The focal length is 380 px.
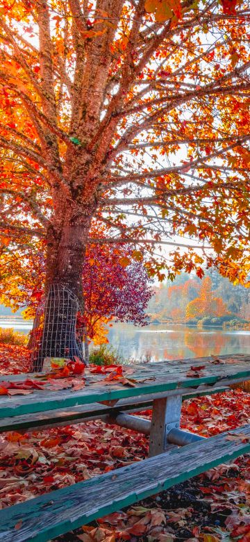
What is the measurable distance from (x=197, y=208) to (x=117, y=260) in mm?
4429

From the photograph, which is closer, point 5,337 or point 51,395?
point 51,395

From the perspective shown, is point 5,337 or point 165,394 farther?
point 5,337

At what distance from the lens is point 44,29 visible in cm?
604

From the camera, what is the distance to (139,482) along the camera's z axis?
1.95 metres

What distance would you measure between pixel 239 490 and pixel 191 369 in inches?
38.5

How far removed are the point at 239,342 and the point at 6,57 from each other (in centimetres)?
3165

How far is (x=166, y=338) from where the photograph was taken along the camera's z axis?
1457 inches

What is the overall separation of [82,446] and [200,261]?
4921mm

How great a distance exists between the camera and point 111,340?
32.7 m

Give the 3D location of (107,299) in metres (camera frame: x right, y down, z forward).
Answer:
(-0.52, 0.88, 11.48)

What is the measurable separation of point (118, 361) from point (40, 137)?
8.52 metres

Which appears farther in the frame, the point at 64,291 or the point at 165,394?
the point at 64,291

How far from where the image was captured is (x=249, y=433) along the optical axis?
2.82 meters

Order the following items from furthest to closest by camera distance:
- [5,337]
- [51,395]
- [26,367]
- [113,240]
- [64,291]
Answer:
1. [5,337]
2. [26,367]
3. [113,240]
4. [64,291]
5. [51,395]

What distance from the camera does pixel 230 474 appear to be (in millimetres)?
3295

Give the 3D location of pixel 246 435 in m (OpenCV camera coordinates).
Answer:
(0.89, 1.20, 2.76)

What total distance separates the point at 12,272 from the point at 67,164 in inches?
404

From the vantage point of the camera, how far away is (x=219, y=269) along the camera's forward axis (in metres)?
8.05

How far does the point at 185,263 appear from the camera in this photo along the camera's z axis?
25.4 feet

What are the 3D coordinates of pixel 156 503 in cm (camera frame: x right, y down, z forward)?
(22, 162, 262)

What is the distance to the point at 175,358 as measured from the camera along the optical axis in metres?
19.8

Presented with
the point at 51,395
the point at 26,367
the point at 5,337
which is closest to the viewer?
the point at 51,395
